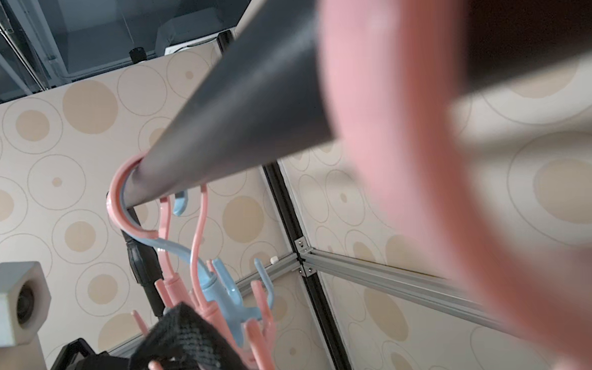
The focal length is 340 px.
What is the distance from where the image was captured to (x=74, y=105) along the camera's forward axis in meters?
0.623

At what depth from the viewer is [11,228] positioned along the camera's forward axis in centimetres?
56.1

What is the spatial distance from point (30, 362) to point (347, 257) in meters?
0.588

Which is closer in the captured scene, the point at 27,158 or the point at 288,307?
the point at 27,158

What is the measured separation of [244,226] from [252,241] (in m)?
0.039

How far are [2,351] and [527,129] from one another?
42.3 centimetres

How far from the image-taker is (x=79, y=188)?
0.621 meters

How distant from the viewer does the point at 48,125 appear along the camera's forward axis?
0.599 meters

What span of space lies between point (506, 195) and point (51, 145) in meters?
0.733

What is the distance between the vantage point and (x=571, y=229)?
353mm

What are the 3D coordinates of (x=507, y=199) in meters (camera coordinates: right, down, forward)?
(0.213, 0.015, 0.390)

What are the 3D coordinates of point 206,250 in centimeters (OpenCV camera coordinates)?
(-20.7, 13.9, 74.1)

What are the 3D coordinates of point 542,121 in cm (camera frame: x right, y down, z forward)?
(21.0, -5.1, 33.7)

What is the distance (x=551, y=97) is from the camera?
0.326 m

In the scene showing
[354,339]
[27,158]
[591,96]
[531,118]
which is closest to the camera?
[591,96]

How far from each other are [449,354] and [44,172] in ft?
2.542

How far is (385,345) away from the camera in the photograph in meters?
0.703

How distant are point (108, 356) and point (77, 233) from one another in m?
0.541

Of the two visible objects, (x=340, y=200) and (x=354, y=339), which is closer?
(x=340, y=200)

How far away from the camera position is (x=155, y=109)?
2.299 ft

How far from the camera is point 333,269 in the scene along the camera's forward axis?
0.716m

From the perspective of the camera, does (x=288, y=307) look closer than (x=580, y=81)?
No

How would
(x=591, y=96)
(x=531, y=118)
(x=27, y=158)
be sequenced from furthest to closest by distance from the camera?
(x=27, y=158)
(x=531, y=118)
(x=591, y=96)
